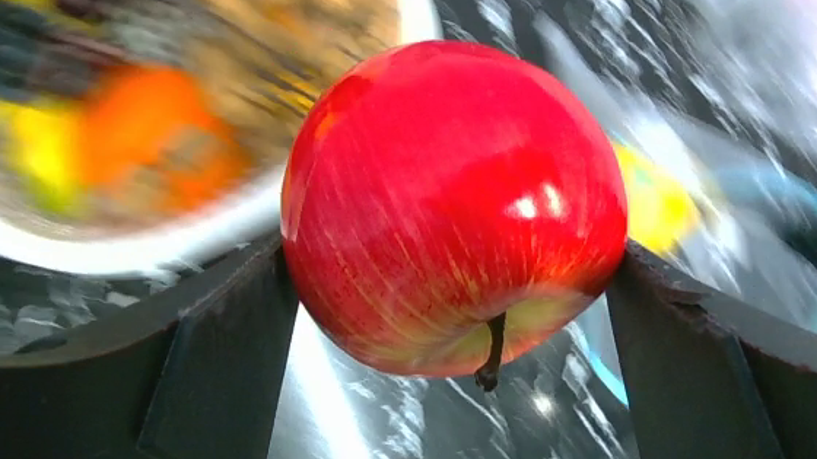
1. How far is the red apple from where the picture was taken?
About 10.4 cm.
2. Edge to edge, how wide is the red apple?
About 7.3 cm.
